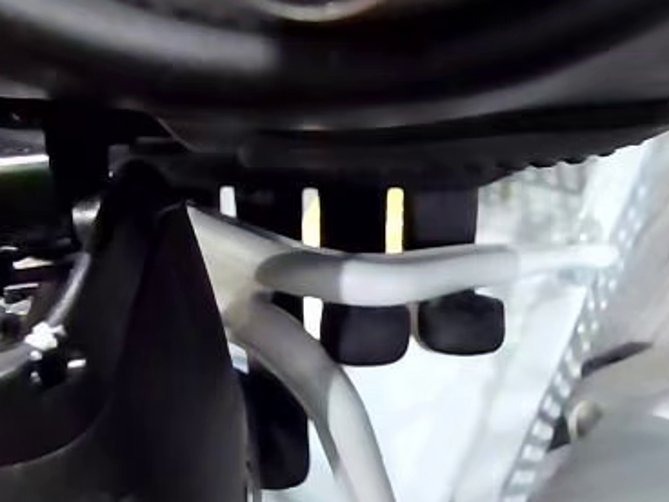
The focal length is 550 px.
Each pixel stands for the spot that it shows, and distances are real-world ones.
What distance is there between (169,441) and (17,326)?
2.1 cm

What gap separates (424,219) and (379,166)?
0.119ft

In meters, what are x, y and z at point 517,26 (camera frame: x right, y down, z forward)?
(0.018, -0.022, 0.058)

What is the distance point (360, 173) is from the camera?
7.8 centimetres

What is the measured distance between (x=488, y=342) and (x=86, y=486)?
10.0cm

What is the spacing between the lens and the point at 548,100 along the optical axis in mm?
68

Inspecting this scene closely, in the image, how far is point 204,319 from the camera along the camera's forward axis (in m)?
0.068

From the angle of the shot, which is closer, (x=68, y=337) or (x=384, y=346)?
(x=68, y=337)

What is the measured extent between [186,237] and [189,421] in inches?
0.86

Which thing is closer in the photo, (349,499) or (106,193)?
(106,193)

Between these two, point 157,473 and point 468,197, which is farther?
point 468,197

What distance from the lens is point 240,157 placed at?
7.2 cm

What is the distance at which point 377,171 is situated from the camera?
78 mm

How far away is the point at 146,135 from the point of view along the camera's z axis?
0.215 feet

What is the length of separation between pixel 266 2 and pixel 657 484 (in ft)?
0.771

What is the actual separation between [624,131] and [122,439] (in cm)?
7.3

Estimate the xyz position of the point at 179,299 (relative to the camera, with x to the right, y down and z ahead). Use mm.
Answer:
(-18, 6, 62)

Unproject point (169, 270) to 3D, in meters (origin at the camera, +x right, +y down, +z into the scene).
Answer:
(-0.019, 0.002, 0.061)

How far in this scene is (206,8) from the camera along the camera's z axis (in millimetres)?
49

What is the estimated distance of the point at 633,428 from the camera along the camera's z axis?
270 millimetres

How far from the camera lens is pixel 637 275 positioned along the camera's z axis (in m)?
0.420
